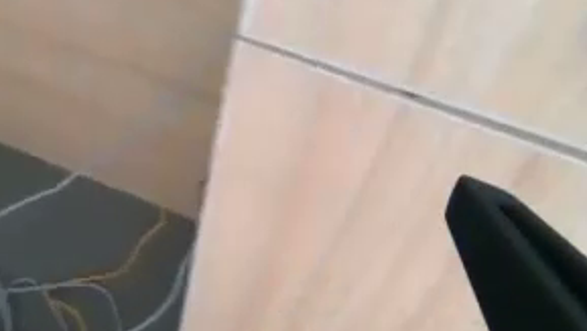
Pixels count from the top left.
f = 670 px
> Between the surface at (325, 165) and the surface at (74, 112), what's the distance? Round it.
The distance is about 84 cm.
> Is the gap between the camera and the surface at (277, 43) smaller than 60 cm?
yes
> Which of the surface at (407, 45) and the surface at (325, 165) is at the greater distance from the camera?
The surface at (325, 165) is more distant.
> Does the camera see the surface at (74, 112) at a greater distance than the surface at (248, 104)?
yes
> Calculate the distance from the surface at (407, 45) to the surface at (277, 43). Round it.
Best guess: 7 cm.
> Estimate how far from the lens the surface at (285, 151) is. Round it.
Depth: 41 cm.
> Depth estimate for the surface at (520, 157), please. Round it.
Around 36 cm.
